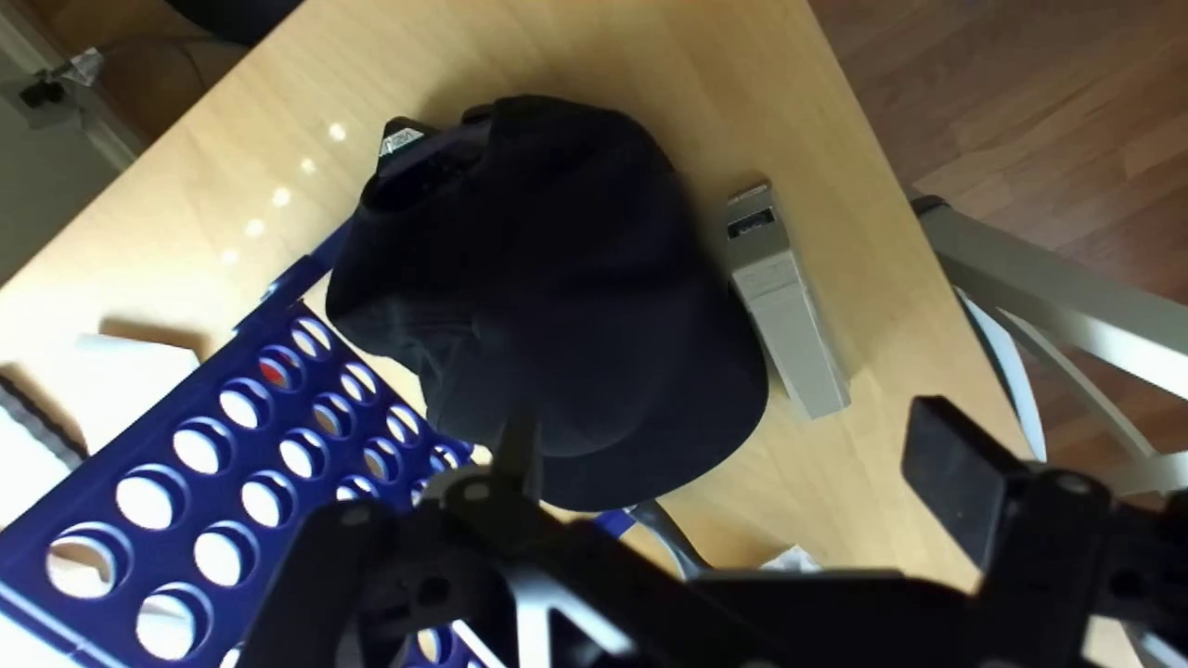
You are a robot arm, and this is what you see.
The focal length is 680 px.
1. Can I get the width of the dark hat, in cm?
16.8 centimetres
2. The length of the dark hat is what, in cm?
27.5 centimetres
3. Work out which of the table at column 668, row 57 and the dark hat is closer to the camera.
the dark hat
